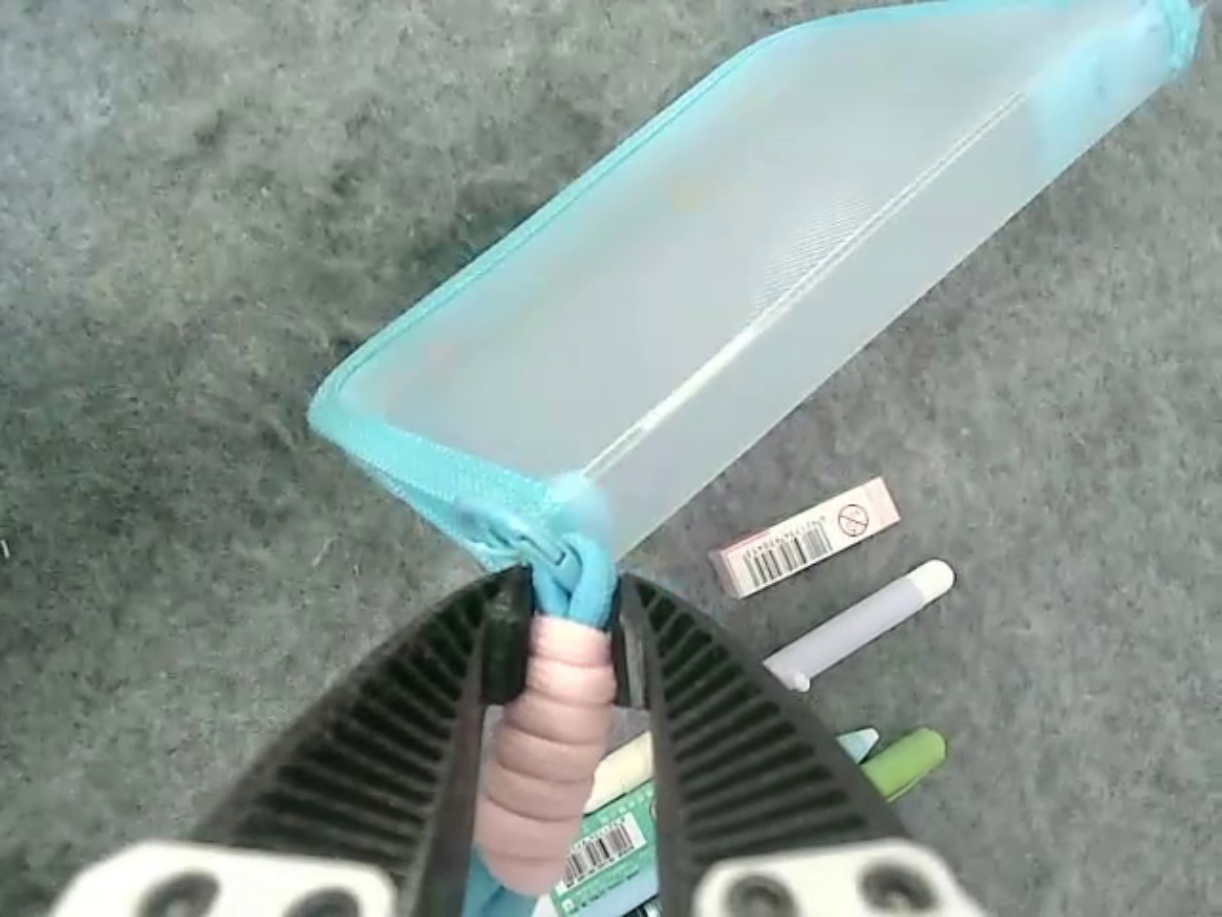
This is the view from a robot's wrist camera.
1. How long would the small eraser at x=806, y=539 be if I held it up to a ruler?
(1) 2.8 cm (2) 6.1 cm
2
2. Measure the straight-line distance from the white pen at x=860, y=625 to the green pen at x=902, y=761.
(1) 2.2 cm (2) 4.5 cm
2
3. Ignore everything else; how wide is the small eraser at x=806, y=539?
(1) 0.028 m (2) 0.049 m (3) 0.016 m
3
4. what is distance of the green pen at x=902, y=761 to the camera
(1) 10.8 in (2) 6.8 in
1
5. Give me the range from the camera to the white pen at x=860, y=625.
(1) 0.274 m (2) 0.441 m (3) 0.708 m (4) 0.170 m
1
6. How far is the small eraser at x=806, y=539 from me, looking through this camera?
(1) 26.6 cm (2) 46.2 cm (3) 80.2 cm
1
